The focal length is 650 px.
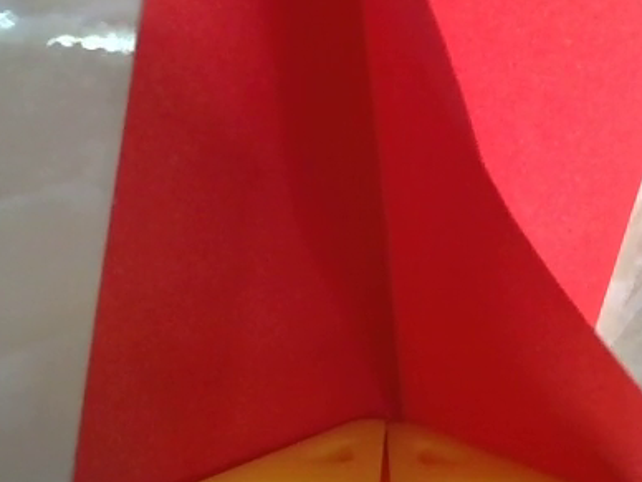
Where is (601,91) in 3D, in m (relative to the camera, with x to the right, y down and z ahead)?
(0.045, -0.024, 0.100)

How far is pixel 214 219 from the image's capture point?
66mm

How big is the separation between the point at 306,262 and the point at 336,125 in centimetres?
1.6

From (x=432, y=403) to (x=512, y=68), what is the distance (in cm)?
4.6

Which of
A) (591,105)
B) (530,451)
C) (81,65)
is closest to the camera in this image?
(81,65)

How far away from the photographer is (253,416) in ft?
0.25

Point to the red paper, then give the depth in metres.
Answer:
(277,141), 0.067 metres

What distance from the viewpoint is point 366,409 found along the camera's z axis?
87 mm

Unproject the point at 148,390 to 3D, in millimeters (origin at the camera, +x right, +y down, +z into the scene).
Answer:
(-17, 15, 68)

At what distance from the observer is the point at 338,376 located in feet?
0.27

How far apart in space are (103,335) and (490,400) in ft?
0.15

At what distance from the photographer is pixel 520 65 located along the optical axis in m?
0.09

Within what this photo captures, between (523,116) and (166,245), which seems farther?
(523,116)

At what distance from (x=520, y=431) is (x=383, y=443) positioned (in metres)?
0.02

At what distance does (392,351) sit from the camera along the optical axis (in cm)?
8.6

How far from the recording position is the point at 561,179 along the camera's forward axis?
0.10m

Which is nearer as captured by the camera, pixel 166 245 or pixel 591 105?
pixel 166 245

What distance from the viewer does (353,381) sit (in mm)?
84
